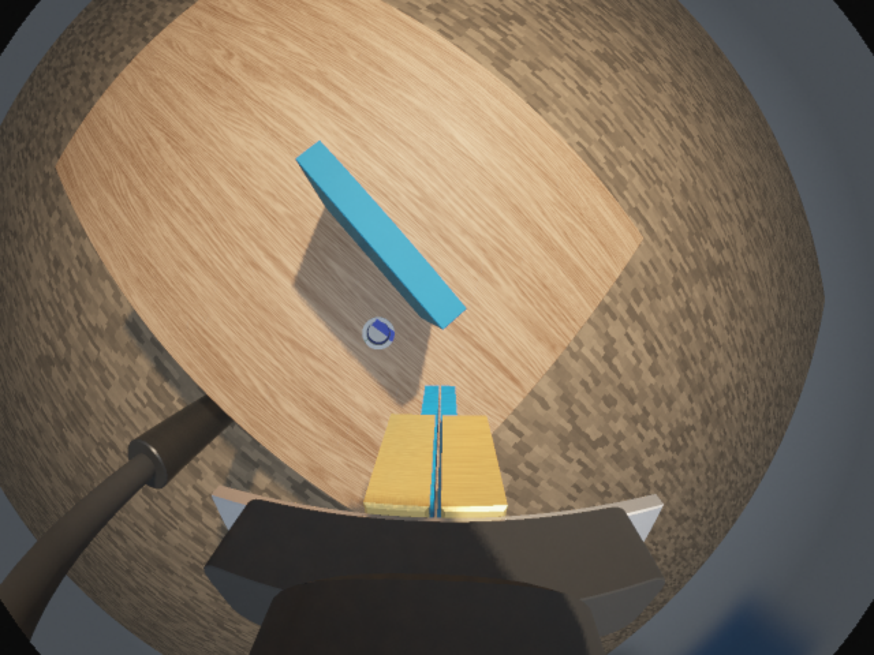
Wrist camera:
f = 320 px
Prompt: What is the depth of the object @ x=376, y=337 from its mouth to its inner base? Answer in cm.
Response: 1.9 cm

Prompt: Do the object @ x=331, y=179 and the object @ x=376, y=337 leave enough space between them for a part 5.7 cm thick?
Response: No

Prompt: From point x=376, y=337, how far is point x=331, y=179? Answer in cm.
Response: 20.6 cm

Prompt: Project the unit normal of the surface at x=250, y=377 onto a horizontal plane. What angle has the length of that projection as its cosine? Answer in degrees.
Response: 90°

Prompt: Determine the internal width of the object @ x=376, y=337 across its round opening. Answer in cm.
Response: 2.8 cm

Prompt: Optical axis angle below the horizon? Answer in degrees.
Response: 79°

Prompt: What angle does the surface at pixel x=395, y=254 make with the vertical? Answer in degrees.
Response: 90°

